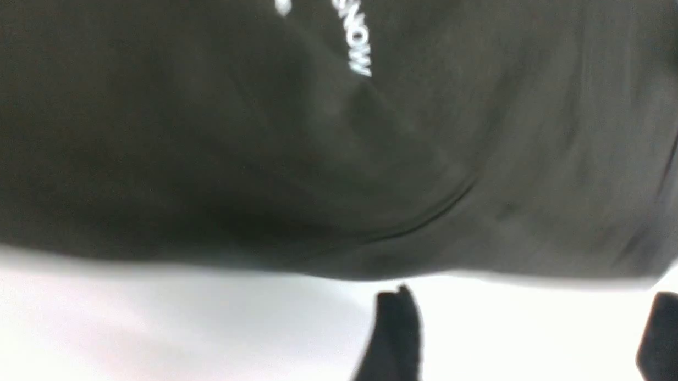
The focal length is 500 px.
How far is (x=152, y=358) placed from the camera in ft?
0.668

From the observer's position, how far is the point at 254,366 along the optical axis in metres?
0.211

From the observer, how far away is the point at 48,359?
0.647 feet

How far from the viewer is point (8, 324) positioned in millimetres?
194

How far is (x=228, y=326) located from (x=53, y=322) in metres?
0.067

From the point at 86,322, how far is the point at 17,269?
0.106 ft

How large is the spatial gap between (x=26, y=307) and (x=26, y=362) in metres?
0.022

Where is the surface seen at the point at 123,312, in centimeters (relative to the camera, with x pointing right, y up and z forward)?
(-8.6, -4.9, 20.0)

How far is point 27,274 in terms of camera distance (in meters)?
0.193

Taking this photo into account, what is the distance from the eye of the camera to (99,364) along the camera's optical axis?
0.201 metres

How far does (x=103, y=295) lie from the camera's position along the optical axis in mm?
198

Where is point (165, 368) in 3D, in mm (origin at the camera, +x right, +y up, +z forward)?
(-71, -73, 205)

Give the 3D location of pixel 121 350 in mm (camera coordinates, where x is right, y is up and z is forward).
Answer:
(-88, -65, 201)

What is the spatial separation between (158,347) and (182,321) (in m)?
0.014

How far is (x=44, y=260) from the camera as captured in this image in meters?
0.193

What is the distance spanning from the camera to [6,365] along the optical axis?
0.195 m

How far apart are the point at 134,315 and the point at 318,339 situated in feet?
0.249
